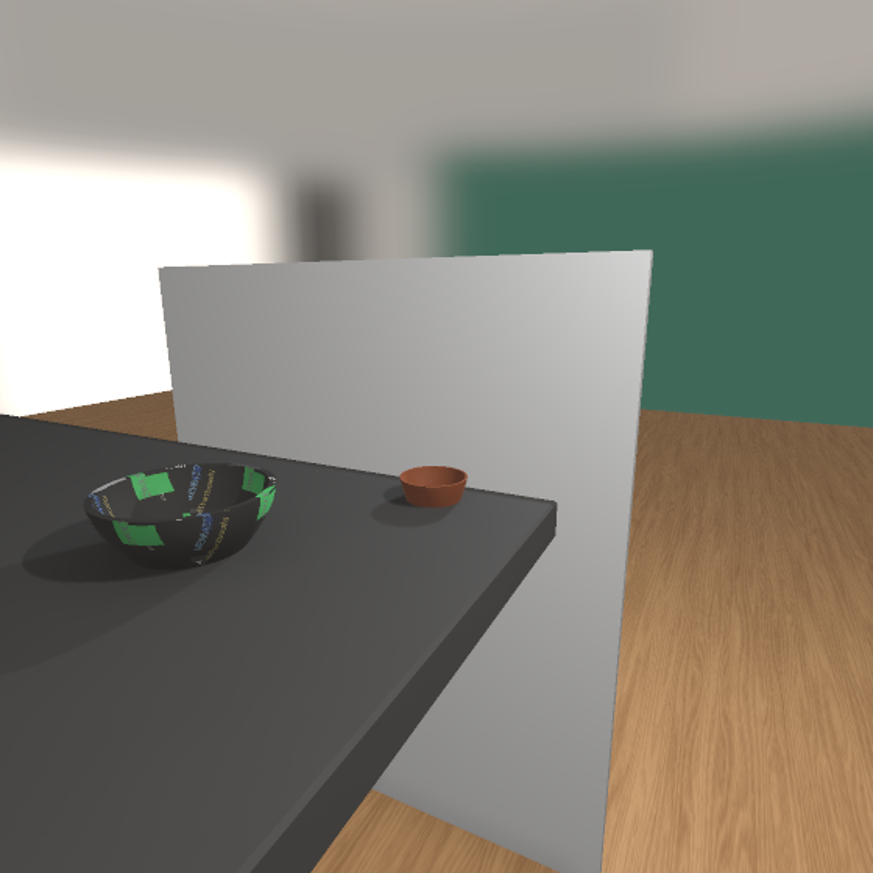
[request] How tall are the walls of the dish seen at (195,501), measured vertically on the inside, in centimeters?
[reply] ~3.4 centimeters
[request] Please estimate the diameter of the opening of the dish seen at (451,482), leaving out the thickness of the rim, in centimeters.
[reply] ~4.8 centimeters
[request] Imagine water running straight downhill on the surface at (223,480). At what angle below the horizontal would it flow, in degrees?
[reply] ~69 degrees
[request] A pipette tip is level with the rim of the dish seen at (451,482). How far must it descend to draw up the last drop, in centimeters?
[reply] ~1.4 centimeters
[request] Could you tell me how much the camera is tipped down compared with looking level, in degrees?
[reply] ~14 degrees
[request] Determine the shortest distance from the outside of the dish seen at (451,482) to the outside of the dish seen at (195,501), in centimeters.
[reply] ~9.3 centimeters
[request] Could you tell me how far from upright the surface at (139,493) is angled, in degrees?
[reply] ~21 degrees
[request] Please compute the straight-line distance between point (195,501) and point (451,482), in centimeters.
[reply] ~18.3 centimeters
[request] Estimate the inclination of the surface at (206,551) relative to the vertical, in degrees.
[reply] ~33 degrees
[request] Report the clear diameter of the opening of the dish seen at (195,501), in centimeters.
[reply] ~9.7 centimeters
